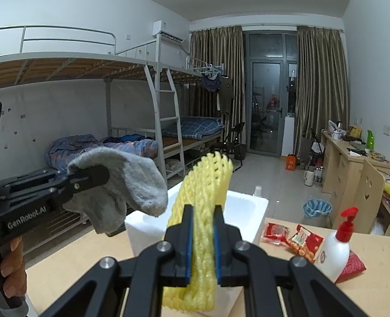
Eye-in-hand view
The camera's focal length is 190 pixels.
Query: distance from camera to the foam box seen at (245, 207)? Roughly is fine.
Result: Approximately 1 foot.
Query: What is the depth value of pixel (187, 40)? Roughly is fine.
Result: Approximately 12 feet.
Query: Of the sock seen at (128, 186) and pixel (298, 201), which one is farther from the camera?
Result: Pixel (298, 201).
Query: whats closer to the camera pixel (68, 276) or the lotion pump bottle seen at (337, 248)
Result: The lotion pump bottle seen at (337, 248).
Query: quick check: pixel (357, 142) or pixel (189, 93) closer to cam?
Result: Pixel (357, 142).
Query: Report the depth value at pixel (275, 47). Roughly is fine.
Result: Approximately 10 feet.
Query: the depth at pixel (313, 91)? Roughly is fine.
Result: Approximately 9 feet.
